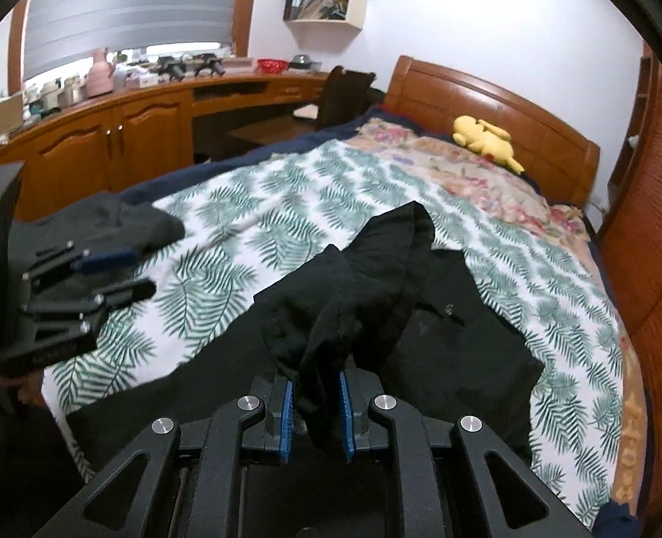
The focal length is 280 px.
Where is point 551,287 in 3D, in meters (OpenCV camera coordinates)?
(0.591, 0.045, 0.578)

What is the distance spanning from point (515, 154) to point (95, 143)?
2.080 metres

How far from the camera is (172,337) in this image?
326 millimetres

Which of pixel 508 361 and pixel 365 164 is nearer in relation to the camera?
pixel 508 361

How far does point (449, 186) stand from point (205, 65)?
137.0 centimetres

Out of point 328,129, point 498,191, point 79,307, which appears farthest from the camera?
point 328,129

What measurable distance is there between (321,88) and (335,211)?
1545 mm

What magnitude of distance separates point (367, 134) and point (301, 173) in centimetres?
71.5

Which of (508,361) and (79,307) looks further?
(508,361)

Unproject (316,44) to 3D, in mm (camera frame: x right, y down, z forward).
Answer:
(-80, -1769, 1699)

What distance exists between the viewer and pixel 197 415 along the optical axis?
0.819 ft

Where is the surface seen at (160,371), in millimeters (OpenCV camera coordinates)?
(-210, 126, 284)

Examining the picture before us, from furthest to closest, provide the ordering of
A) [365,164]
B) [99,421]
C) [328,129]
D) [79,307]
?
[328,129] → [365,164] → [99,421] → [79,307]

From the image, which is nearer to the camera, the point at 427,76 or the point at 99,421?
the point at 99,421

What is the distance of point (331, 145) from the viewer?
1.031 m

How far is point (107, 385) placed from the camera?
0.233 metres

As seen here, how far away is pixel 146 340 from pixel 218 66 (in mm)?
1466

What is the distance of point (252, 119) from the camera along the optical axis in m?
1.447

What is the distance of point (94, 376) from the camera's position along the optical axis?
9.18 inches

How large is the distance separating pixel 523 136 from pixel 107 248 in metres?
1.927

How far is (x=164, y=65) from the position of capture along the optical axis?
878 millimetres

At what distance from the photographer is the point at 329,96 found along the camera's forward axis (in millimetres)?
1143

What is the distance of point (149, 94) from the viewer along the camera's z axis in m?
0.793
